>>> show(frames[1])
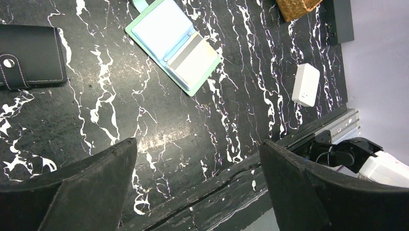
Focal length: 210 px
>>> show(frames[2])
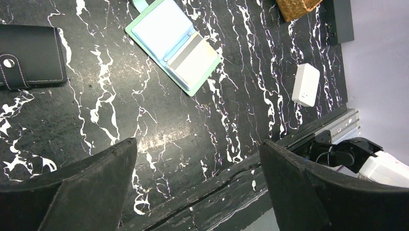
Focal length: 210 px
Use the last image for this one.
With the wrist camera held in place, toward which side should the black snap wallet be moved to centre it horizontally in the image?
right
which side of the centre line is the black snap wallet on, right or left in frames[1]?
left
